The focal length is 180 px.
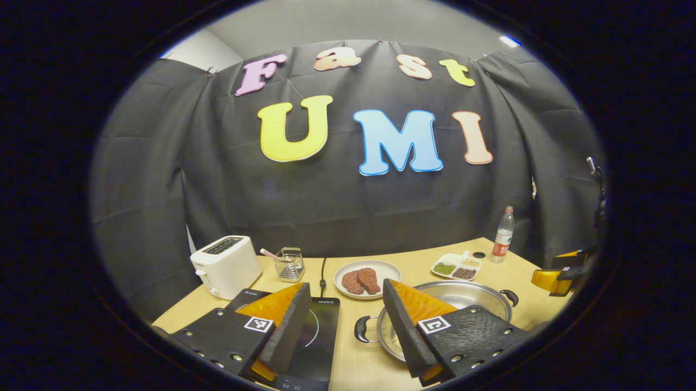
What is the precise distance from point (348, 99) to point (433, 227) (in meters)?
0.761

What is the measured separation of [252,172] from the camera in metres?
0.678

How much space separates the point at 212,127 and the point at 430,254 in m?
1.307

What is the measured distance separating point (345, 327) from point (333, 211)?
49.8 cm

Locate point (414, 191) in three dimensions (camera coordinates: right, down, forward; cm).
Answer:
(28.1, -3.4, 69.6)

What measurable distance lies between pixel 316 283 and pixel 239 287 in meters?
0.251

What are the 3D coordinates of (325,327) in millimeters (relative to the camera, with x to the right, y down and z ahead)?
(-43, 288, 252)

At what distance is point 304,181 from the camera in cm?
68.7

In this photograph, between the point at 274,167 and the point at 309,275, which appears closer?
the point at 309,275

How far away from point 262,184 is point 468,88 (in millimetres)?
1279

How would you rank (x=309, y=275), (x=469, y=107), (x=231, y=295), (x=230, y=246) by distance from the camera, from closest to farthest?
(x=231, y=295) < (x=230, y=246) < (x=309, y=275) < (x=469, y=107)

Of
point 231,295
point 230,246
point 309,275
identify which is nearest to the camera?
point 231,295

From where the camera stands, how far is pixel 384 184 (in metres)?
0.695

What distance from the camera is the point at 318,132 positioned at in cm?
67.0

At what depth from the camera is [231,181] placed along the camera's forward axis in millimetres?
680

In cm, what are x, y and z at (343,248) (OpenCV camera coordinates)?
(-2.0, 24.2, 72.3)

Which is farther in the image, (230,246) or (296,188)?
(296,188)

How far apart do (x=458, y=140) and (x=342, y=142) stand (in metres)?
0.554

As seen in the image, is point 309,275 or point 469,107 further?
point 469,107

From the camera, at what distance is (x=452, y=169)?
68.2cm

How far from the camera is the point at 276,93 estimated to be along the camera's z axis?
0.672 meters

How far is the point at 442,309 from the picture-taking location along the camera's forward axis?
0.082m

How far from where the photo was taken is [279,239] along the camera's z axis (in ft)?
2.351
